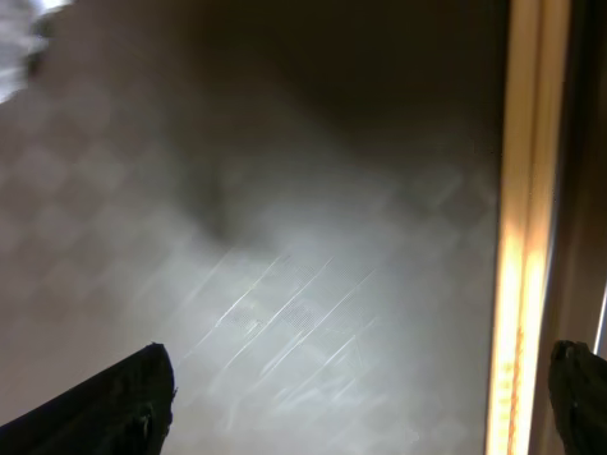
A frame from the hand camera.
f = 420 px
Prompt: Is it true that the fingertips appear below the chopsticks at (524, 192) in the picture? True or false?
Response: True.

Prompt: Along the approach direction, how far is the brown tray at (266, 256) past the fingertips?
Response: 4.5 cm.

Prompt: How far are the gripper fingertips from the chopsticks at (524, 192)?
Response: 7.9 cm.

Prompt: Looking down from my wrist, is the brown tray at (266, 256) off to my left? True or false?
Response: True.

